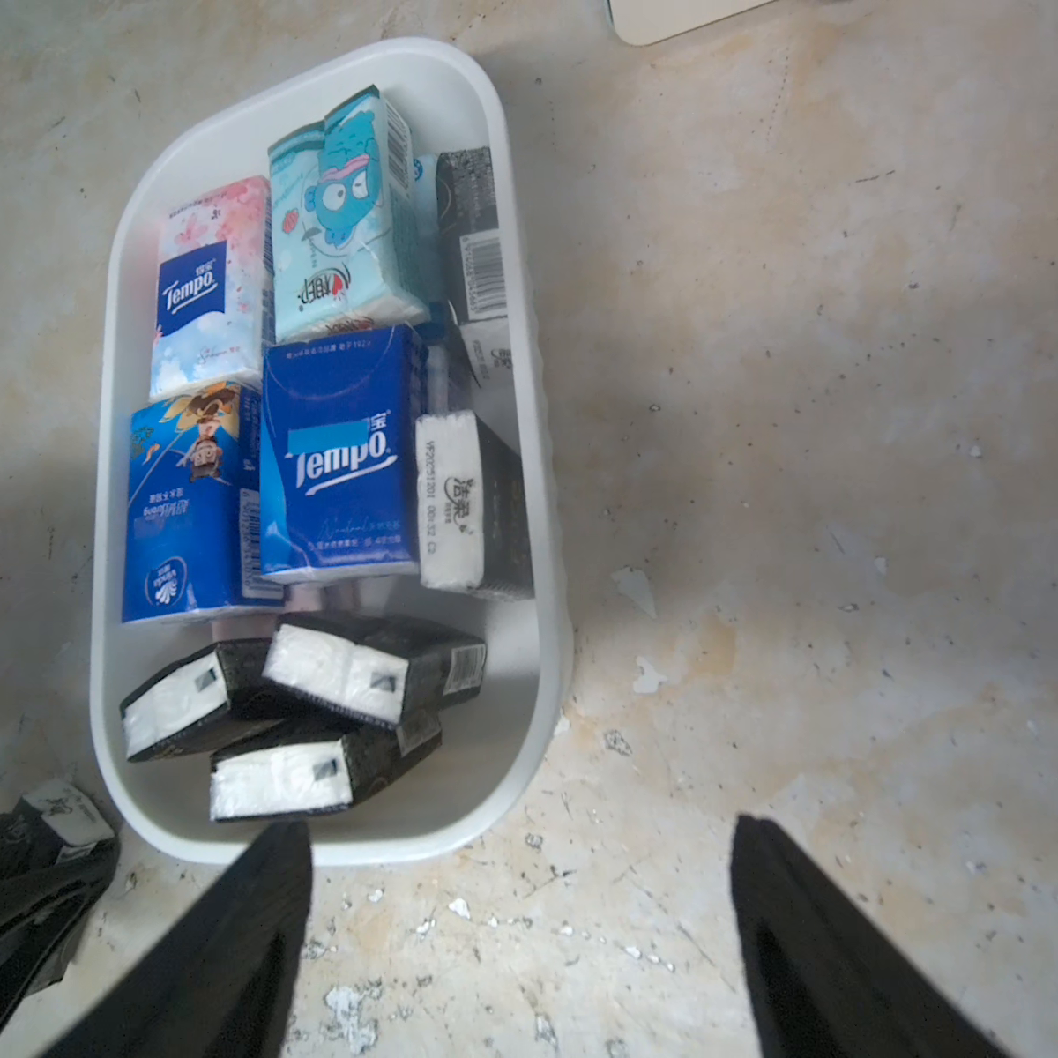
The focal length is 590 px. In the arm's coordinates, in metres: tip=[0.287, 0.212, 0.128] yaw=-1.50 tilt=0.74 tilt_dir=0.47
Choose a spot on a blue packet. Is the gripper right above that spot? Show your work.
Blue packet: at (190, 545)
Going straight down, the gripper lands at: (613, 748)
Offset right in the picture ≈ -0.125 m
Offset up in the picture ≈ 0.061 m
Picture right, in the arm's axes = (cos(yaw), sin(yaw)) = (cos(-1.50), sin(-1.50)) = (0.071, -0.997)
Picture up, in the arm's axes = (-sin(yaw), cos(yaw)) = (0.997, 0.071)
Move = offset right · picture right + offset up · picture up = -0.125 · (0.071, -0.997) + 0.061 · (0.997, 0.071) = (0.052, 0.129) m
New position = tip + move = (0.287, 0.212) + (0.052, 0.129) = (0.339, 0.341) m
Length of the move = √(0.052² + 0.129²) = 0.139 m
Lined up (within 0.02 m)? 0.139 ≥ 0.02, so no
